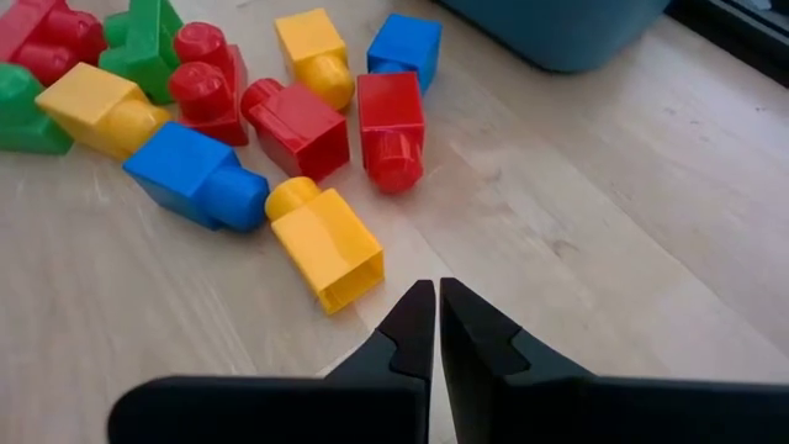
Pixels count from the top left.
A curtain is lowered over the photo from its top edge. Which of the blue block at <185, 167> or the yellow single-stud brick at <313, 45> gets covered first?
the yellow single-stud brick
A curtain drawn sideways across the camera's view hides the yellow single-stud brick at <313, 45> sooner than the blue block at <185, 167>. Was it drawn from the left or right?
right
If this photo were printed on thin paper and viewed through the back against a light, would the yellow single-stud brick at <313, 45> appear to the left or right of the blue block at <185, 167>?
left
Should a planner that only sees the left half of the picture be able to grasp the yellow block at <96, 104>?
yes
